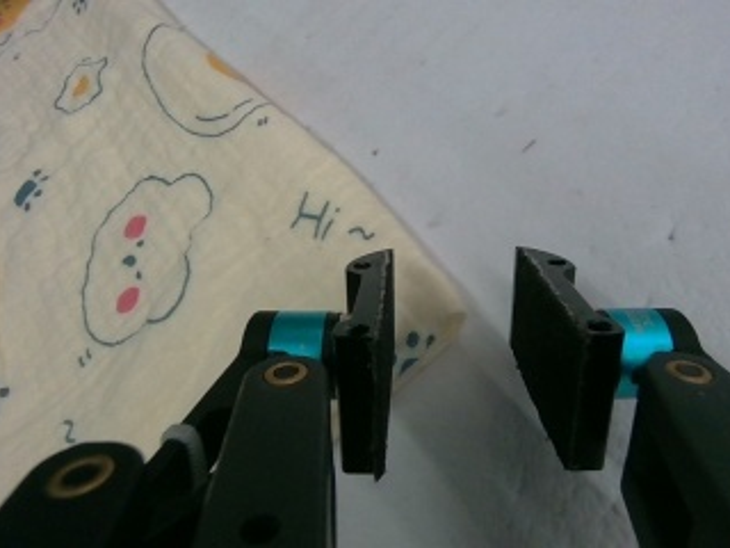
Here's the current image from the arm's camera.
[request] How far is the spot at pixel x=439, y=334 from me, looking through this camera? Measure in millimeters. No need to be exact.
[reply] 116
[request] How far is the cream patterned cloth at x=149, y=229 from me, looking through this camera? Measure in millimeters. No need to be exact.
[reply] 166
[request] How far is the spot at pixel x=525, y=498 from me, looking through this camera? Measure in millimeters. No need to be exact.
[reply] 95
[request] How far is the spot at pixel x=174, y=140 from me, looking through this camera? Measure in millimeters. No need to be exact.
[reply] 181
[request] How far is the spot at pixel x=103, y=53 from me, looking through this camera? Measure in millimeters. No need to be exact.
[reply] 223
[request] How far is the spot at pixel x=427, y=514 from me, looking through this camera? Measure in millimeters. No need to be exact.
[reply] 100
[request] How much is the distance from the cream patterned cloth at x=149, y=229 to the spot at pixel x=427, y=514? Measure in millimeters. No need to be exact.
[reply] 123
